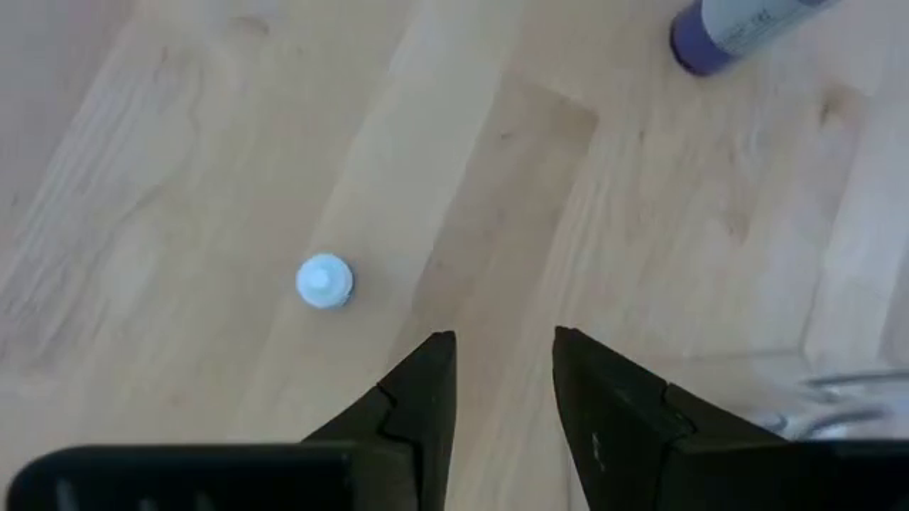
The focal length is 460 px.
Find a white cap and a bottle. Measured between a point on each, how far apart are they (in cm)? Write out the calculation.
White cap: pixel (323, 276), depth ~ 15.2 cm
Bottle: pixel (720, 27), depth ~ 19.5 cm
Gap in the image plane ~ 18.9 cm
Depth gap = 19.5 - 15.2 = 4.3 cm
Total distance = sqrt(gap in the image plane**2 + depth gap**2) = sqrt(18.9**2 + 4.3**2) = 19.4 cm
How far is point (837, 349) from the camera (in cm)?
23.1
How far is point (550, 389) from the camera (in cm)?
19.6
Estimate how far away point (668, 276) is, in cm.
21.3
